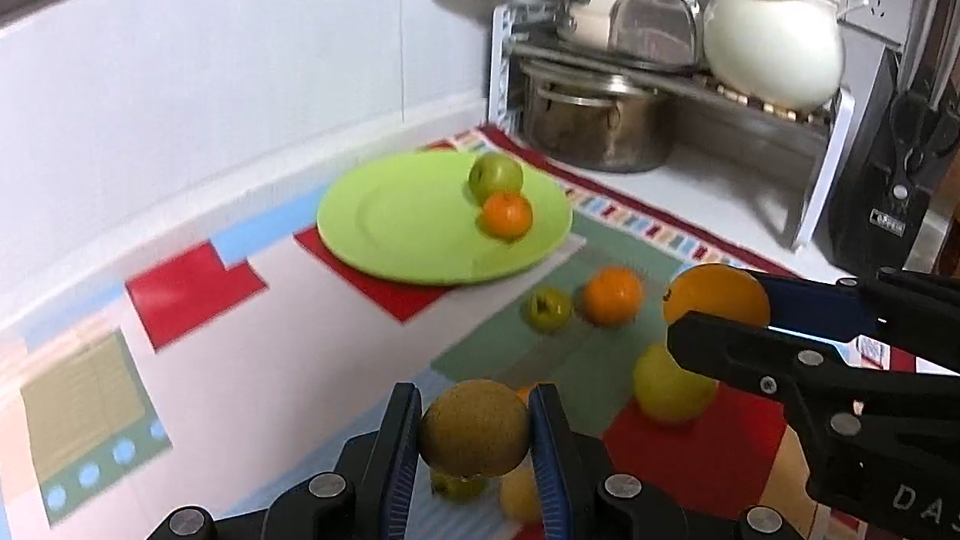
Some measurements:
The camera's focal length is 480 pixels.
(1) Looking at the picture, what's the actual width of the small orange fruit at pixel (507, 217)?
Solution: 4.3 cm
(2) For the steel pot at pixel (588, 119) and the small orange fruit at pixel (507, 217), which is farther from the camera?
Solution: the steel pot
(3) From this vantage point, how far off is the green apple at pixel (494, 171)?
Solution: 41.2 cm
